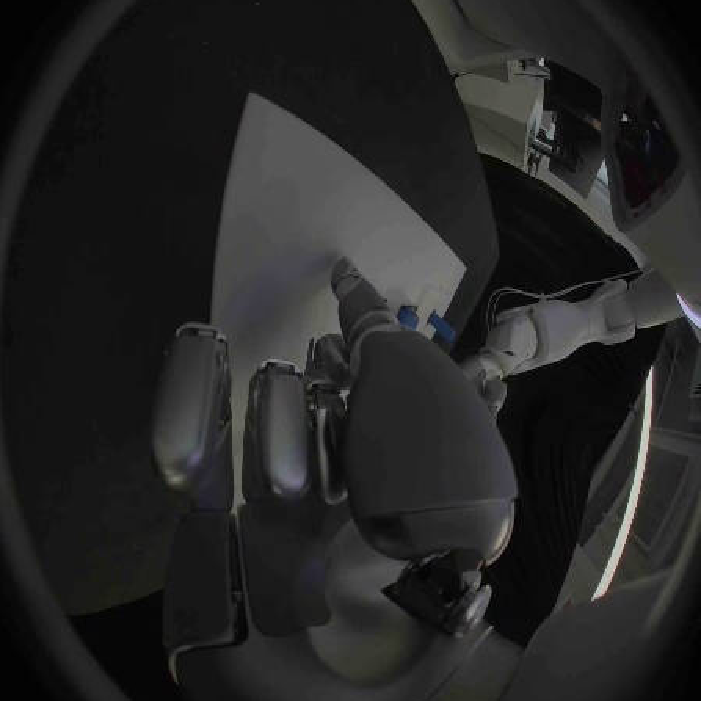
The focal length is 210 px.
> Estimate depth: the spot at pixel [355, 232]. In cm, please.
15.0 centimeters.
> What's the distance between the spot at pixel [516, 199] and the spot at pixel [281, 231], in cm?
156.4 centimeters.
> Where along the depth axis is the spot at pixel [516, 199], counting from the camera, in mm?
971 millimeters.
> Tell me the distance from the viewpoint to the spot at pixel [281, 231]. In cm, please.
11.2 centimeters.
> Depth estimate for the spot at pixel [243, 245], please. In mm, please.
101 millimeters.
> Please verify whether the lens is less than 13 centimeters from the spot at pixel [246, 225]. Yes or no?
Yes.
